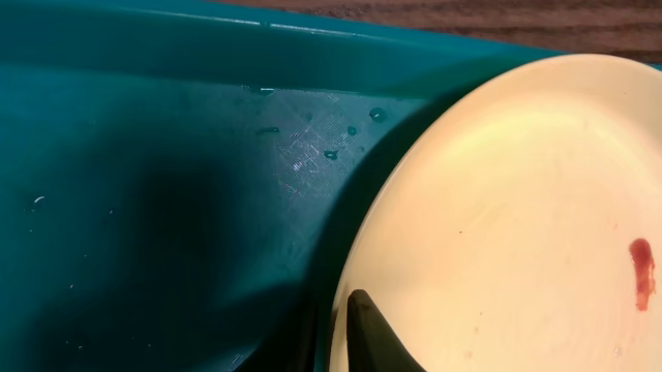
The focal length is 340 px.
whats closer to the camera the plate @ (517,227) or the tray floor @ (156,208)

tray floor

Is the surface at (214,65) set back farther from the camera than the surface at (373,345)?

Yes.

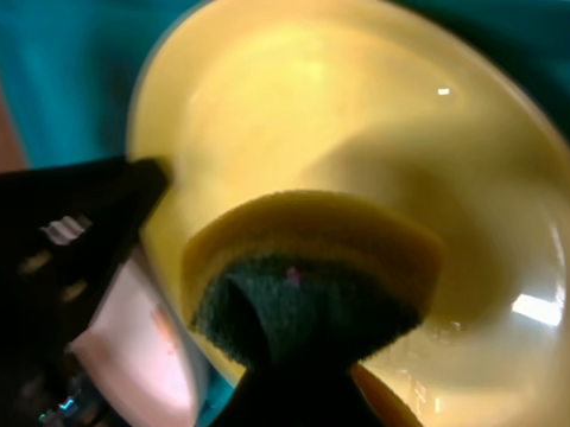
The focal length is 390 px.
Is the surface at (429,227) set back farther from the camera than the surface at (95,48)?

No.

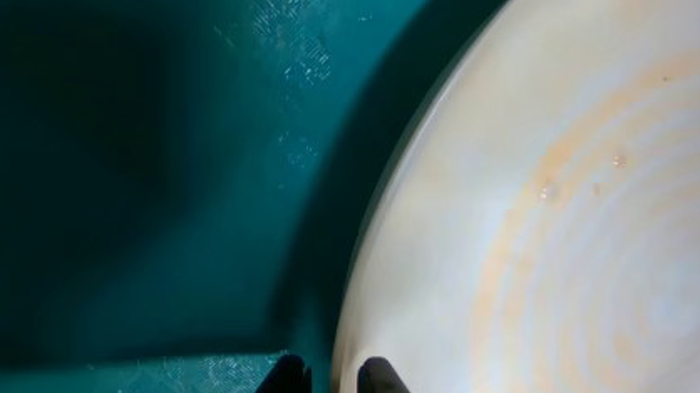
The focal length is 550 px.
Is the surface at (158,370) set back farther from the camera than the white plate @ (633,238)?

No.

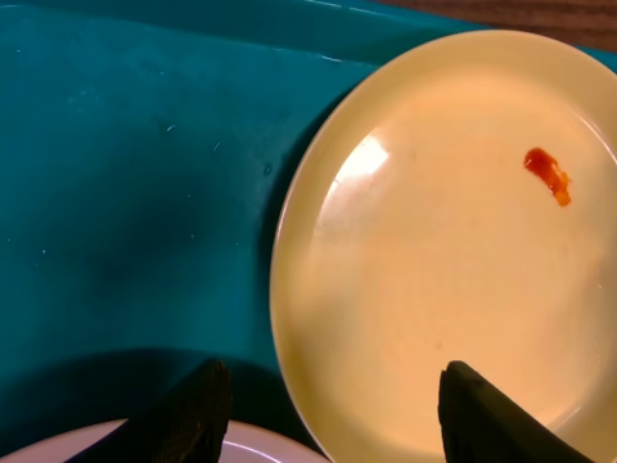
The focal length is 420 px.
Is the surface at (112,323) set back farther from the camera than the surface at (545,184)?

No.

